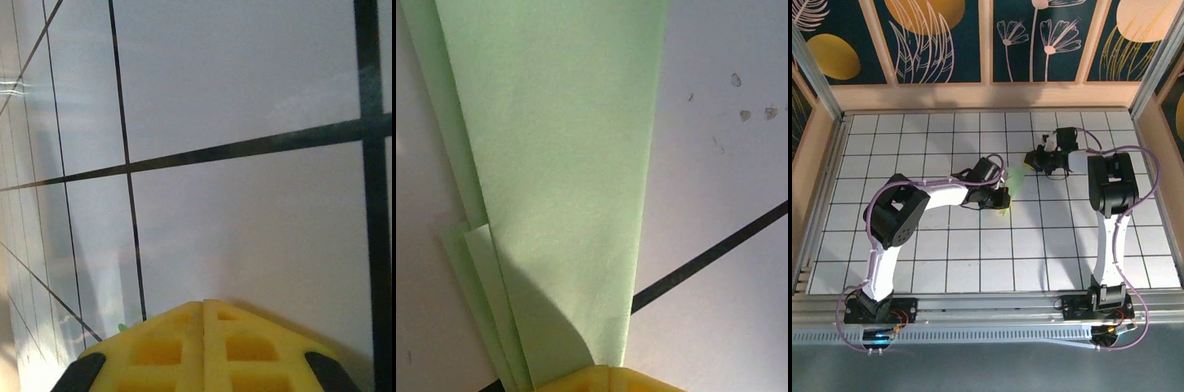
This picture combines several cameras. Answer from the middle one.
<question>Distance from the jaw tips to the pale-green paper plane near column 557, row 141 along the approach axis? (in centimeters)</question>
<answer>Around 1.7 cm forward.</answer>
